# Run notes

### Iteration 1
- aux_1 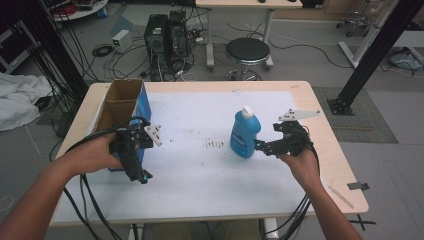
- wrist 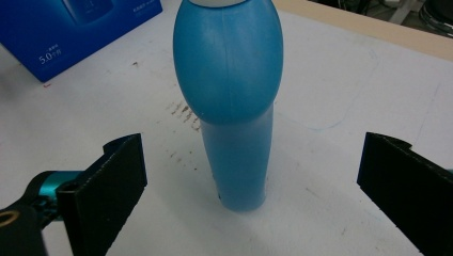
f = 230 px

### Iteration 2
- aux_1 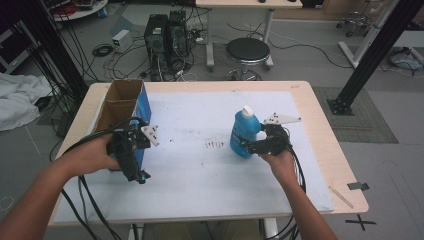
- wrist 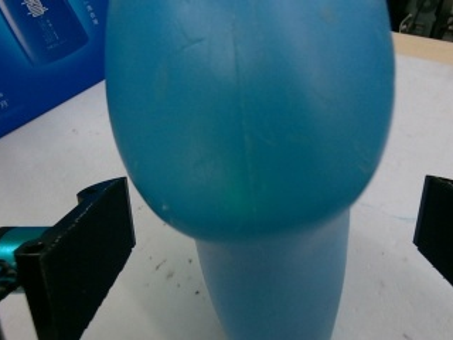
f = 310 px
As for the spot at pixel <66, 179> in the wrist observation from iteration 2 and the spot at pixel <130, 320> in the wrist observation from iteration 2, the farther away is the spot at pixel <66, 179> in the wrist observation from iteration 2.
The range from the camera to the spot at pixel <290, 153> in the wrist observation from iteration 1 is 243 mm.
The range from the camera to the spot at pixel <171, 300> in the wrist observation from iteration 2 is 182 mm.
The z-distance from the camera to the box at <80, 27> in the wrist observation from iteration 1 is 357 mm.
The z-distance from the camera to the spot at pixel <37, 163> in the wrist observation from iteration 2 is 296 mm.
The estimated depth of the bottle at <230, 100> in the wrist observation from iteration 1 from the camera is 94 mm.
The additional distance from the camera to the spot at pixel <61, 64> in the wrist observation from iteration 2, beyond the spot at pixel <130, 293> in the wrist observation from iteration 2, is 162 mm.
